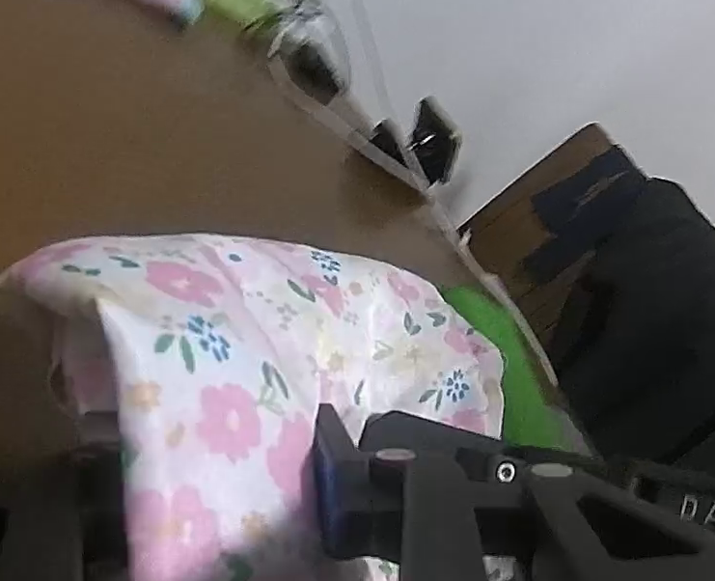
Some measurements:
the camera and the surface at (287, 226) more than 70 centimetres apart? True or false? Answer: False.
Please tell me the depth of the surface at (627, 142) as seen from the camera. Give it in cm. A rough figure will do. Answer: About 125 centimetres.
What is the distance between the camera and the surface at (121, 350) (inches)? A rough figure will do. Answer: About 4 inches.
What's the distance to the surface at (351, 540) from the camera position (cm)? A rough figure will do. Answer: About 11 centimetres.
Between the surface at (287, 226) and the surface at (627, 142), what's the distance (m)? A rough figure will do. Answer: About 1.01 metres.
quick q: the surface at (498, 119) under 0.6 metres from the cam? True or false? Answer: False.
